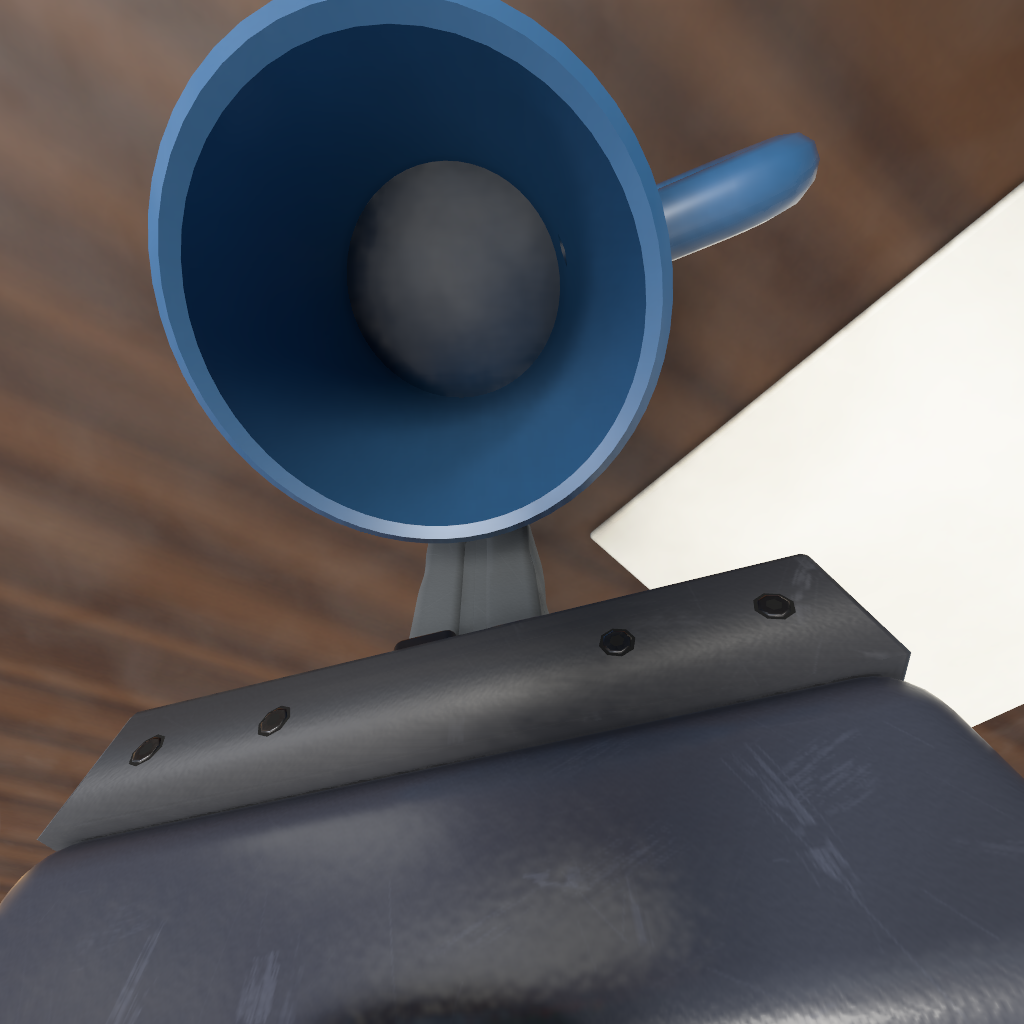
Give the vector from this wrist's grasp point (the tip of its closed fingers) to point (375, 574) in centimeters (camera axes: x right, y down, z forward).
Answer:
(-5.1, 3.1, 4.1)

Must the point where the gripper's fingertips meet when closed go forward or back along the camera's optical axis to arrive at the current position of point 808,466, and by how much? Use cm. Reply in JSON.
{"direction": "forward", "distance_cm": 1.9}

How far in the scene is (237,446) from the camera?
0.245 ft

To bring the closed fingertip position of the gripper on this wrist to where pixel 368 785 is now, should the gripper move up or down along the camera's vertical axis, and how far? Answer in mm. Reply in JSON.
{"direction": "down", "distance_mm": 37}

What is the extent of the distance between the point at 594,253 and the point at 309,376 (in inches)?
2.61

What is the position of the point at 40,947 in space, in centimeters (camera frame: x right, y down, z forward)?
(-4.9, 4.5, 4.6)

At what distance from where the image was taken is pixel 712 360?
0.514 ft

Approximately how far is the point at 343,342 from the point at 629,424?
0.292ft

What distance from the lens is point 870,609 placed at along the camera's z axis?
0.217m

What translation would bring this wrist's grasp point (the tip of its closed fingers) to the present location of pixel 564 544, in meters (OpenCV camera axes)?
(0.031, 0.018, 0.037)

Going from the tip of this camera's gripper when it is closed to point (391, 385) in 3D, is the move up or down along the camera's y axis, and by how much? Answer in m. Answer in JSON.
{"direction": "up", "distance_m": 0.035}

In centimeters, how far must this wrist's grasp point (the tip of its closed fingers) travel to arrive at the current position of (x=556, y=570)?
6.1

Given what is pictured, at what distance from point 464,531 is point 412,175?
103 mm

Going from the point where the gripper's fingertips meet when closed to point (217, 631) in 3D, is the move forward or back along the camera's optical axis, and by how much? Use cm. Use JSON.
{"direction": "forward", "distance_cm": 5.3}

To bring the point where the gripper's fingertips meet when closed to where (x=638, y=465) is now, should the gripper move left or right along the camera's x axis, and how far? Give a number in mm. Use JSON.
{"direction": "right", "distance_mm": 58}

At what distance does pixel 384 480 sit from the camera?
0.314 feet

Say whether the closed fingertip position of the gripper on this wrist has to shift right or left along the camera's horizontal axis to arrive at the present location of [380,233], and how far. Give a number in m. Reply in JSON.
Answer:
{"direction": "left", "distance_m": 0.029}

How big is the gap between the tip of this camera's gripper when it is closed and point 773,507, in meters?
0.119

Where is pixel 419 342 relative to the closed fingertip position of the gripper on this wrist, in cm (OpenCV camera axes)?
(-2.1, -5.0, -1.3)

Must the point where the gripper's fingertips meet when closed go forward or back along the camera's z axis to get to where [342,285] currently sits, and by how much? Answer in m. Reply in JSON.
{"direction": "back", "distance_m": 0.026}
